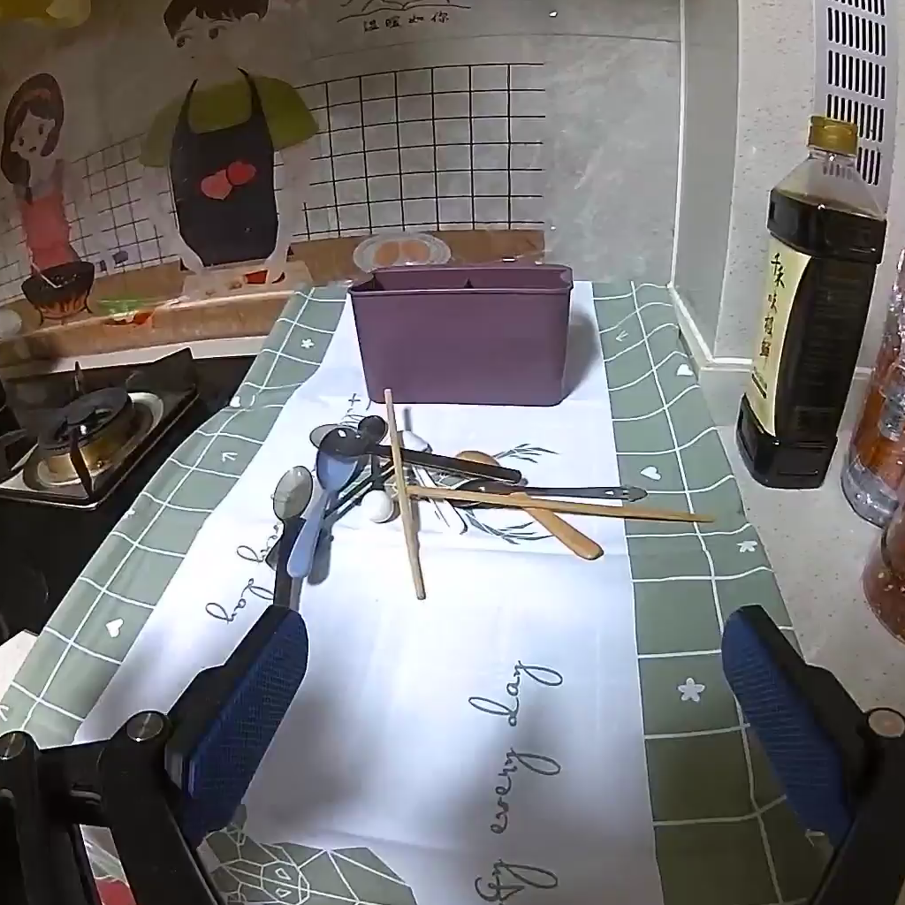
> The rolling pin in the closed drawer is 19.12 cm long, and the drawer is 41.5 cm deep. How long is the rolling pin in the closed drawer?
The rolling pin is 19.12 cm long.
> Estimate the true distance between the blue-handled spoon located at (311, 528) and the purple utensil holder located at (461, 334). Answer in mm. Reply in plain English.
It comes to 204 millimetres.
> Tell me how wide the purple utensil holder located at (461, 334) is. Answer in mm. Reply in plain English.
Around 180 millimetres across.
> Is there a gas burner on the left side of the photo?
Yes, there is a gas burner on the left.
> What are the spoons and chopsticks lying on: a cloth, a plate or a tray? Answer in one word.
Cloth
> Which one is closer to the lens, the purple utensil holder located at (461, 334) or the wooden spoon located at (543, 520), in this image? Reply in plain English.
the wooden spoon
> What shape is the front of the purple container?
It is roughly rectangular, narrowing slightly towards the bottom.
